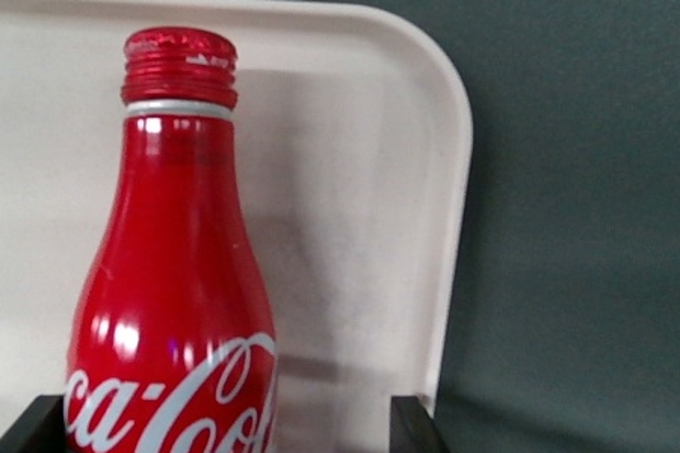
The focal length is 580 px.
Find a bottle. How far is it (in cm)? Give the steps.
Position in the image: (170, 397)
Edge pixels: (80, 298), (266, 298)
Span in pixels = 266 - 80 = 186 px
True span ≈ 4.3 cm
Depth = focal length · true span / span in pixels = 580 · 4.3 / 186 = 13.4 cm
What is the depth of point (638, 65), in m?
0.155
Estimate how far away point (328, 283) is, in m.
0.171
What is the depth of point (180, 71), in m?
0.134
